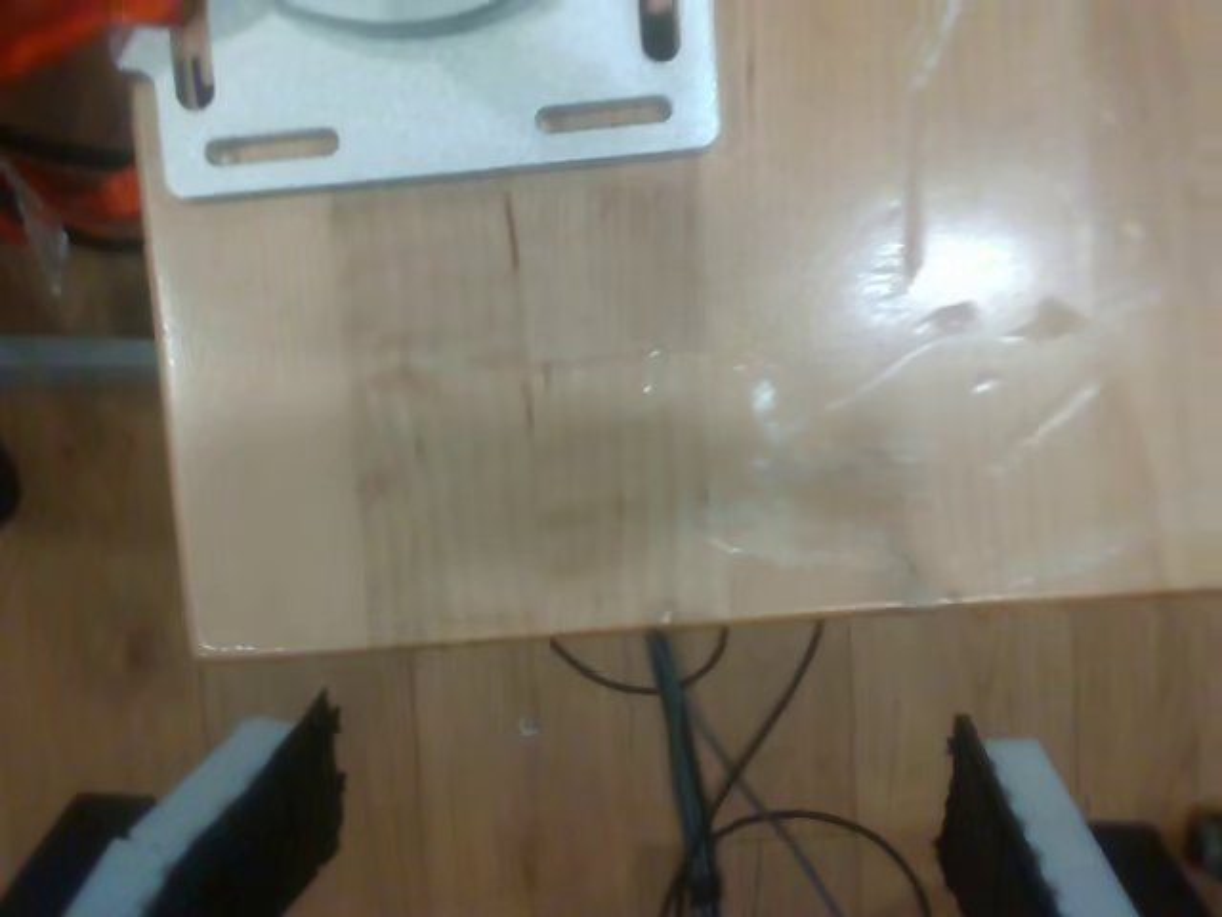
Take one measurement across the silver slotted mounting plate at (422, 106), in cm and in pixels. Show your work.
Physical size ≈ 13.1 cm
Opposite edges: (156, 103), (714, 60)
Apparent size = √((714 - 156)² + (103 - 60)²) = 560 px
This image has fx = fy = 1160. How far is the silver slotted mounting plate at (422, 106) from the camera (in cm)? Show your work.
Depth = focal length · physical size / apparent size = 1160 · 13.1 / 560 = 27.1 cm
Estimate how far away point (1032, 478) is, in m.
0.277
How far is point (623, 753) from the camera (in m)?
1.134
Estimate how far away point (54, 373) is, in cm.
105.9
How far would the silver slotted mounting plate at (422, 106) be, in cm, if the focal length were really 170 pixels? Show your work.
Depth = focal length · physical size / apparent size = 170 · 13.1 / 560 = 4.0 cm
